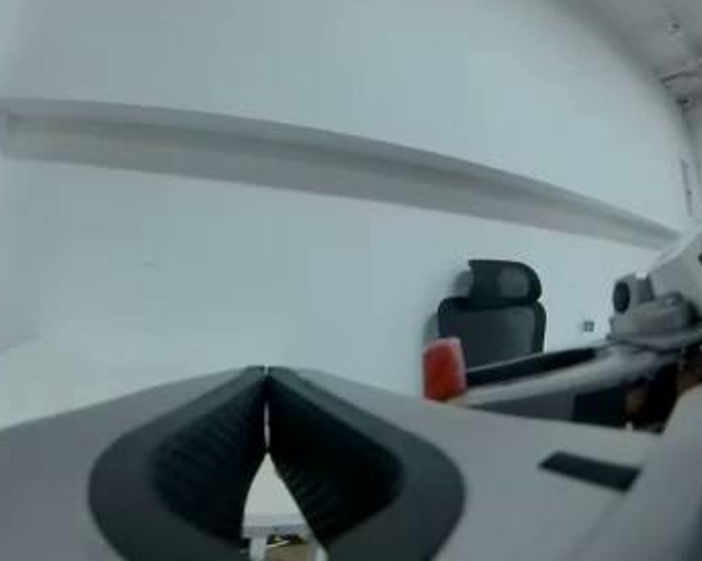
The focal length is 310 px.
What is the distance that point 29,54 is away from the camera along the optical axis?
1.354 ft

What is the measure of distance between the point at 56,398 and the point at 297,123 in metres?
0.89

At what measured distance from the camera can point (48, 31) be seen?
422mm

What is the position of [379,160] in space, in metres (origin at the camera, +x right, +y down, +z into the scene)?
(0.114, -0.419, 1.058)

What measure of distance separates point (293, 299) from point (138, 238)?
0.52 metres

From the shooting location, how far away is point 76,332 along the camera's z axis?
702 mm

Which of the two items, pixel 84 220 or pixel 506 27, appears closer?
pixel 84 220

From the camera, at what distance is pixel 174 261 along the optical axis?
2.658ft

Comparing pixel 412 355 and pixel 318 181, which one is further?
pixel 412 355

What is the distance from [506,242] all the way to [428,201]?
1.483 ft

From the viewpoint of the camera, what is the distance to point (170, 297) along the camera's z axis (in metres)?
0.81

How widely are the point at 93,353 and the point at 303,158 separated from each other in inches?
35.90

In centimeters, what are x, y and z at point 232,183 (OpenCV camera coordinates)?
(-35.7, -29.3, 85.8)

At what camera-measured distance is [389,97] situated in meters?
0.87

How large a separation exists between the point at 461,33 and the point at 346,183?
772mm

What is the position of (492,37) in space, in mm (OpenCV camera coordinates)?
(654, -961, 1044)

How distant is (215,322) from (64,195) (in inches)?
24.41

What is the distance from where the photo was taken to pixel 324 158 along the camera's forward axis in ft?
3.20

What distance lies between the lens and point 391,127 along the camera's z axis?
0.88 metres

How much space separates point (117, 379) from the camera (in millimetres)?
625

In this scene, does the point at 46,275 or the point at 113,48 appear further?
the point at 46,275
